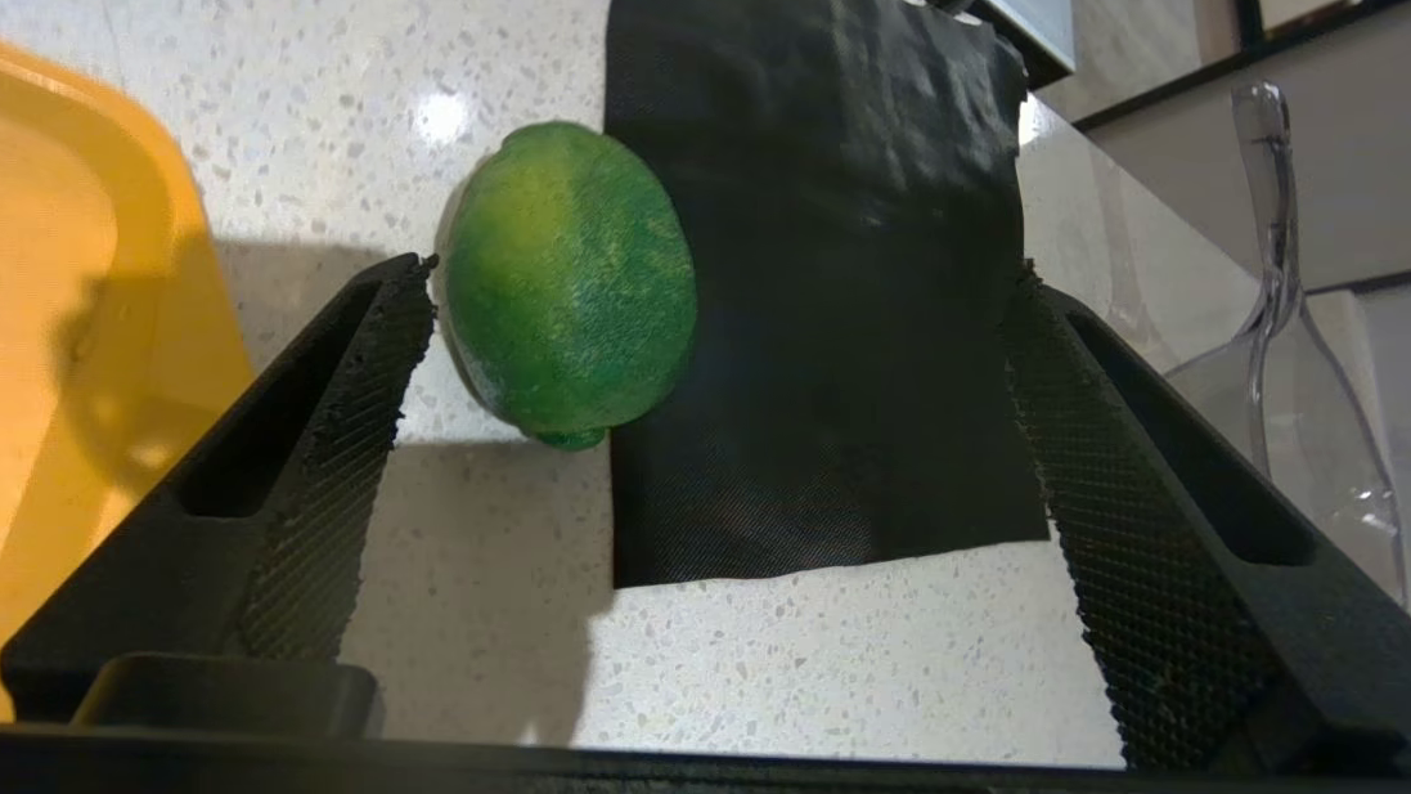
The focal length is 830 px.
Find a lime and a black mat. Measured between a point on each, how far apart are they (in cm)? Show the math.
Lime: pixel (570, 281), depth ≈ 20.3 cm
Black mat: pixel (813, 254), depth ≈ 34.0 cm
Offset across the image ≈ 9.1 cm
Depth offset = 34.0 - 20.3 = 13.7 cm
Straight-line distance = √(offset across the image² + depth offset²) = √(9.1² + 13.7²) = 16.4 cm
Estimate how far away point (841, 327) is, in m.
0.341
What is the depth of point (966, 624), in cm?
34.8
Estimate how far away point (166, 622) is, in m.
0.067
